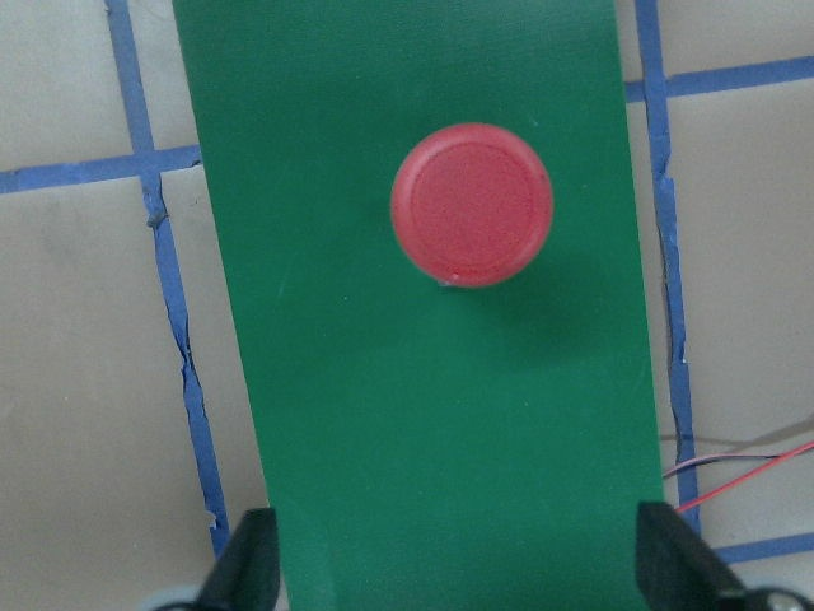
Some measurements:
Input: If we only count the gripper's forward direction, how far is the red button from the fingertips? (Unit: cm)
Output: 2.2
Input: Need the left-right offset of the red button wrt the fingertips. (Unit: cm) Use signs: + is right.
Output: 0.7
